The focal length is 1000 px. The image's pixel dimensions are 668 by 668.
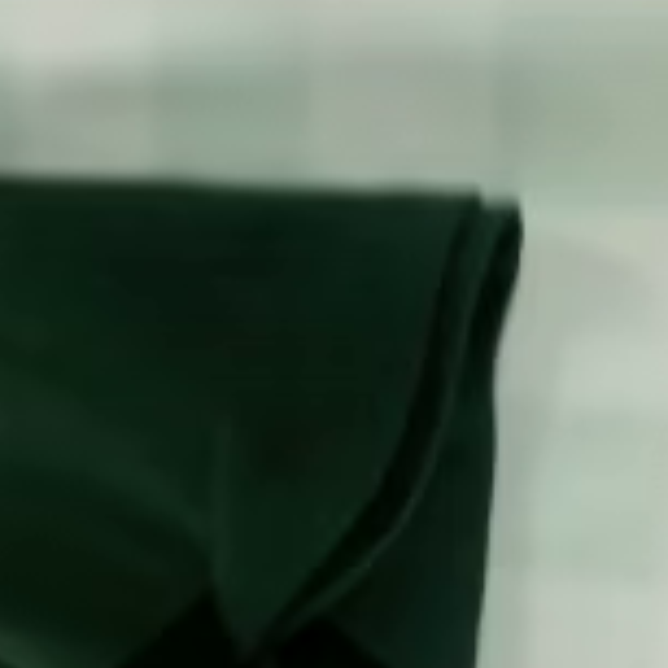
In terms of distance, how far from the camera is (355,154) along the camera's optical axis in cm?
21.6

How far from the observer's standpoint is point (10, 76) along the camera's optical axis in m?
0.246

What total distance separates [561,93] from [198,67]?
0.081 meters

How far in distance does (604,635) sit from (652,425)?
0.048 metres

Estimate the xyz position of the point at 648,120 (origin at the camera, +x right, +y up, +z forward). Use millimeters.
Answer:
(57, 38, 192)

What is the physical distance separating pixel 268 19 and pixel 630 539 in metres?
0.132

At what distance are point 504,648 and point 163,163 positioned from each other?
5.33 inches

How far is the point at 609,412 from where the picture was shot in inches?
8.14

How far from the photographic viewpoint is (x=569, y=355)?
20.8 cm

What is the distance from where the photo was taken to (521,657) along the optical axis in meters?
0.225

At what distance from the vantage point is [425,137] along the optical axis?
0.213 meters

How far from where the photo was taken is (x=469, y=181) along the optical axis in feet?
0.683

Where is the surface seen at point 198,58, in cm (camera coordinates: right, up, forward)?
(-3.0, 6.2, 22.8)

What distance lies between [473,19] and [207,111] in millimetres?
63

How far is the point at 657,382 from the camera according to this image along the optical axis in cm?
20.2

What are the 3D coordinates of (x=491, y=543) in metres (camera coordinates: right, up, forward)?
(0.035, -0.046, 0.222)

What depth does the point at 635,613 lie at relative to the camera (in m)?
0.214

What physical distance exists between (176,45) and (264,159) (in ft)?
0.110
